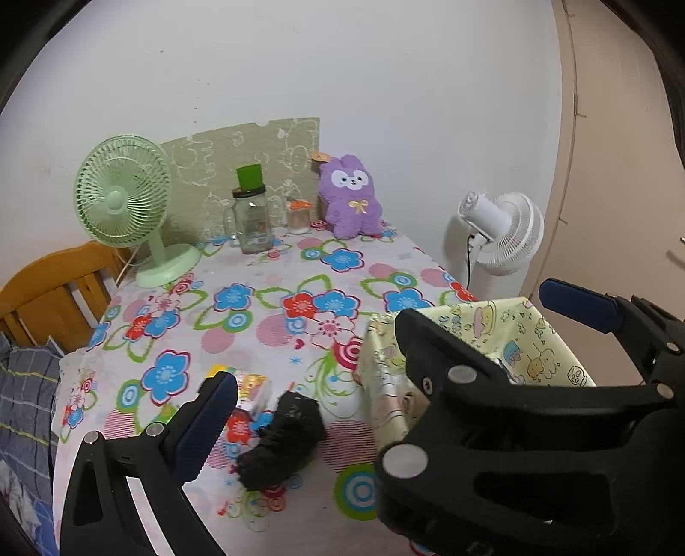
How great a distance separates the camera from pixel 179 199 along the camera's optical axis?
0.525 m

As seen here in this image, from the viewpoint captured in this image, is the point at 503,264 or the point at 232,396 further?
the point at 503,264

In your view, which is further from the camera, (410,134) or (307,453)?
(410,134)

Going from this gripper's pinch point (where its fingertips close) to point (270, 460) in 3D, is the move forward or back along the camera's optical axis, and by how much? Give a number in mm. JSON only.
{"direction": "forward", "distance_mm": 55}

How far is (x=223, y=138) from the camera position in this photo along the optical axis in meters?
0.486

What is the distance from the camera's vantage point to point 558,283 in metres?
0.116

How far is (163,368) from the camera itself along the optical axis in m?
0.290

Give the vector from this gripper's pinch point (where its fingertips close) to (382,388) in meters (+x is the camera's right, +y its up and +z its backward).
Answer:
(0.025, -0.027, -0.042)

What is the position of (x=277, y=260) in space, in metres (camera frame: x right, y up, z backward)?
(-0.136, 0.077, -0.513)

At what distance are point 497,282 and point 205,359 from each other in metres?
1.262

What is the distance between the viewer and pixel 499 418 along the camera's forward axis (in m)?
0.045

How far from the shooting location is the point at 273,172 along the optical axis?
22.78 inches

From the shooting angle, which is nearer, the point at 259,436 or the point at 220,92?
the point at 259,436

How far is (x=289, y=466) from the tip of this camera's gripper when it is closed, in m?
0.136

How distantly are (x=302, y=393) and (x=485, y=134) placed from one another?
92.9cm

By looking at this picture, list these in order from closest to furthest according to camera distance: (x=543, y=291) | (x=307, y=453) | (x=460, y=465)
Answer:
(x=460, y=465), (x=543, y=291), (x=307, y=453)

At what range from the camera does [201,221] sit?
0.581 m

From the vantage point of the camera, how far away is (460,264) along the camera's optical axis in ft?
3.191

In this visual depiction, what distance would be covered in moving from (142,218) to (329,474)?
47.7 centimetres

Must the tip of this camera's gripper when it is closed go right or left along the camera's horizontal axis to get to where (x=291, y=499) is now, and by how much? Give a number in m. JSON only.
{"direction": "left", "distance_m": 0.048}

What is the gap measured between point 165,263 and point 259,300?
0.278 m

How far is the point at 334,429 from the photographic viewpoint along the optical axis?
241 millimetres

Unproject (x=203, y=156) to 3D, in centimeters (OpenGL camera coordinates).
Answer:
(-33.6, 33.6, -49.0)

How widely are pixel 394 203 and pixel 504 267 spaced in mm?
382

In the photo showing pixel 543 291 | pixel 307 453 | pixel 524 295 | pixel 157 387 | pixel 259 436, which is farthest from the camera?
pixel 524 295

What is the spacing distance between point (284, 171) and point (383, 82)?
0.361 metres

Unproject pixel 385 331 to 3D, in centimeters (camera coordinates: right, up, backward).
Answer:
(3.5, -2.9, -23.1)
